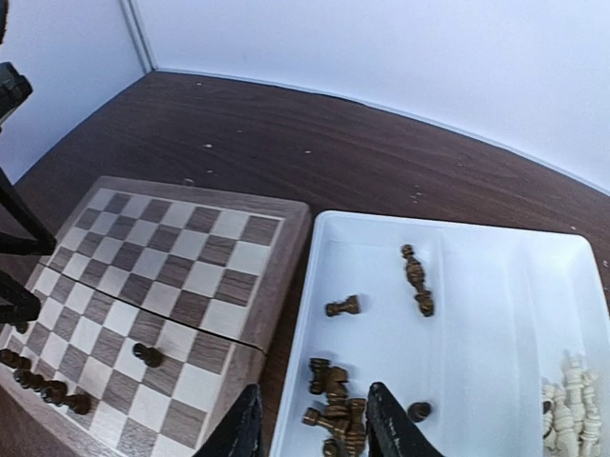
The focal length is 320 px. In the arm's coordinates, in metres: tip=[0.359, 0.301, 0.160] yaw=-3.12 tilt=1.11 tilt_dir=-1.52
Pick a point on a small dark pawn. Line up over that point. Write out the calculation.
Small dark pawn: at (420, 409)
Where the gripper would land: (329, 427)
Gap right in the picture ≈ 0.066 m
Gap up in the picture ≈ 0.008 m
Picture right, in the arm's axes = (cos(yaw), sin(yaw)) = (cos(-3.12), sin(-3.12)) = (-1.000, -0.022)
Picture up, in the arm's axes = (-sin(yaw), cos(yaw)) = (0.022, -1.000)
Move = gap right × picture right + gap up × picture up = 0.066 × (-1.000, -0.022) + 0.008 × (0.022, -1.000) = (-0.066, -0.009) m
Target = tip + move = (0.359, 0.301) + (-0.066, -0.009) = (0.293, 0.292) m
Distance to move = √((-0.066)² + (-0.009)²) = 0.067 m
Lined up before moving (within 0.02 m)? 0.067 ≥ 0.02, so no
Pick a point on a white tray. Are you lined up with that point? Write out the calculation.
White tray: at (519, 300)
Where the gripper would land: (329, 427)
Gap right in the picture ≈ 0.171 m
Gap up in the picture ≈ 0.082 m
Picture right, in the arm's axes = (cos(yaw), sin(yaw)) = (cos(-3.12), sin(-3.12)) = (-1.000, -0.022)
Picture up, in the arm's axes = (-sin(yaw), cos(yaw)) = (0.022, -1.000)
Move = gap right × picture right + gap up × picture up = 0.171 × (-1.000, -0.022) + 0.082 × (0.022, -1.000) = (-0.169, -0.086) m
Target = tip + move = (0.359, 0.301) + (-0.169, -0.086) = (0.190, 0.215) m
Distance to move = √((-0.169)² + (-0.086)²) = 0.190 m
Lined up (within 0.02 m)? 0.190 ≥ 0.02, so no
